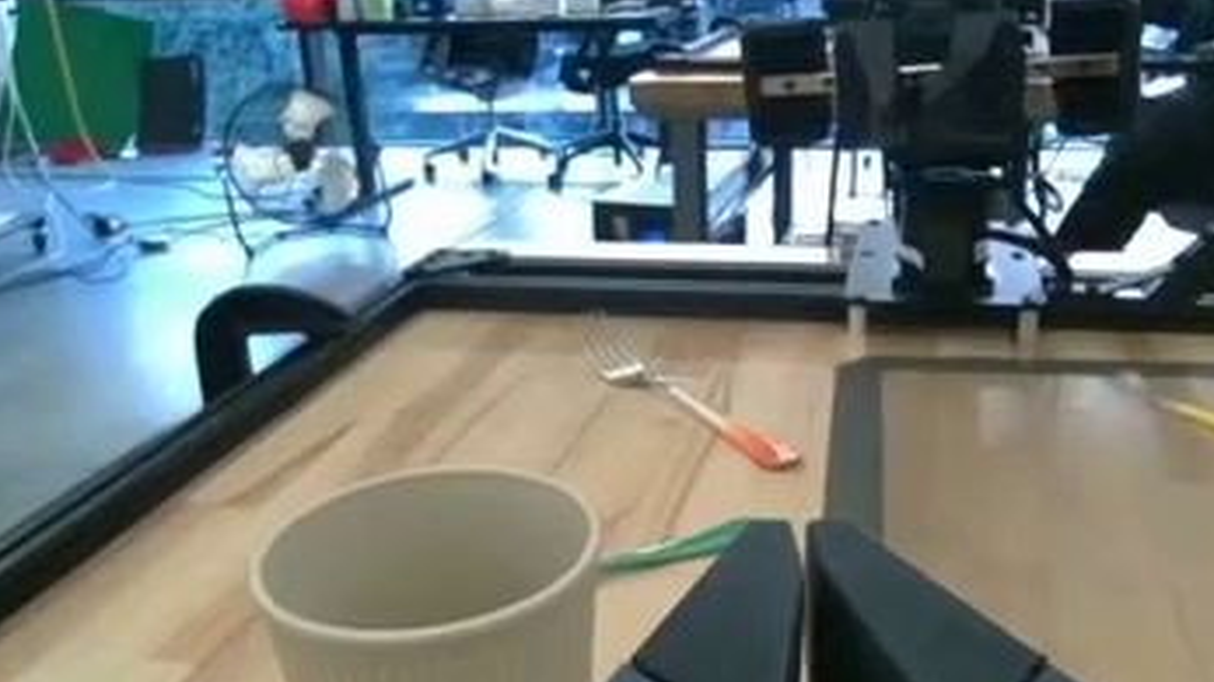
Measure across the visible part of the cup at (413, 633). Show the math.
Physical size ≈ 7.4 cm
Opposite edges: (267, 633), (593, 633)
Apparent size = 593 − 267 = 326 px
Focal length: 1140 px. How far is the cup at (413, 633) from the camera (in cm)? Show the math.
Depth = focal length × physical size ÷ apparent size = 1140 × 7.4 ÷ 326 = 25.9 cm
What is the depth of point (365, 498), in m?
0.304
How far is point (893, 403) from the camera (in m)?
0.619
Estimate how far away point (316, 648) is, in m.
0.248
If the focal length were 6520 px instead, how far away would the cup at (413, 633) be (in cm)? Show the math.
Depth = focal length × physical size ÷ apparent size = 6520 × 7.4 ÷ 326 = 148.0 cm
